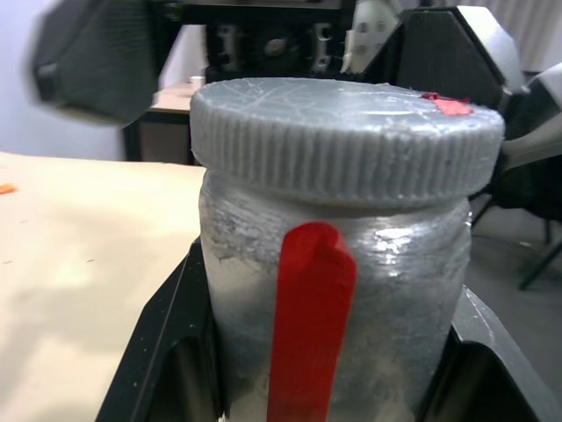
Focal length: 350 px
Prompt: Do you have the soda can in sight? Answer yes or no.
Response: no

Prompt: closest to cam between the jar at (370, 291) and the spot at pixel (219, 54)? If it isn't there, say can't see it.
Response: the jar at (370, 291)

